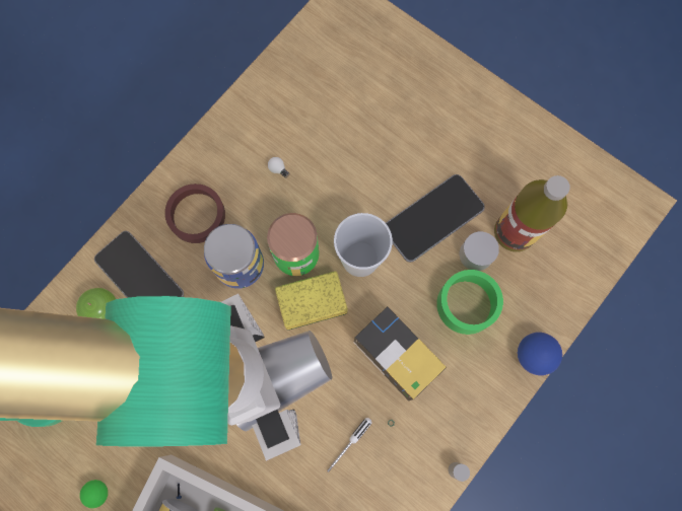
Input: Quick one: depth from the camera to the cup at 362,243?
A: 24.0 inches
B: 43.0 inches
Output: B
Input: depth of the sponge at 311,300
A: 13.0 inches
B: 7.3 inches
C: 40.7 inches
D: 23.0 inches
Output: C
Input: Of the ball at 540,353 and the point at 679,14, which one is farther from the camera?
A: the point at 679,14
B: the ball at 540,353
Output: A
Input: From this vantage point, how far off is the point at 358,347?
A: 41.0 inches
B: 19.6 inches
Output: A
